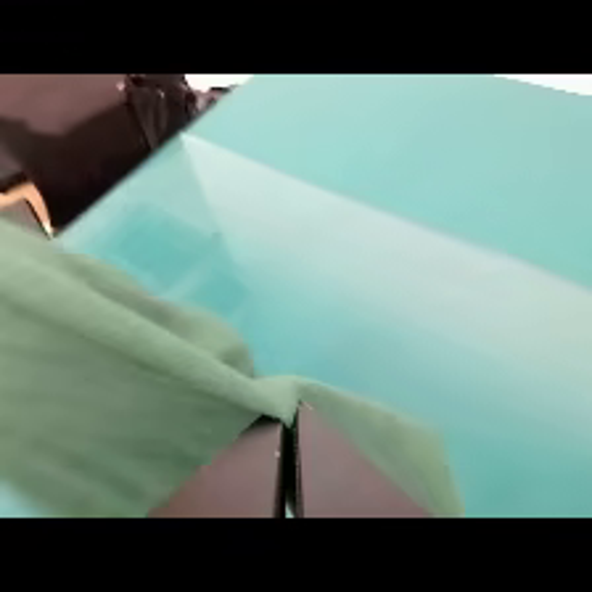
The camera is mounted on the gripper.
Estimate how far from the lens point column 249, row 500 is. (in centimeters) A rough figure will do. 11cm
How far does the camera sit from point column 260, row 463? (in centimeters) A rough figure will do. 13cm
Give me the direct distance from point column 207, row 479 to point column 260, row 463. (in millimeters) 13mm
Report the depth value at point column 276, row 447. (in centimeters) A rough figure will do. 14cm
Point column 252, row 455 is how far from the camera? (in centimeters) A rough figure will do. 13cm
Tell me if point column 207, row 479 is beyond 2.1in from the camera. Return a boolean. True
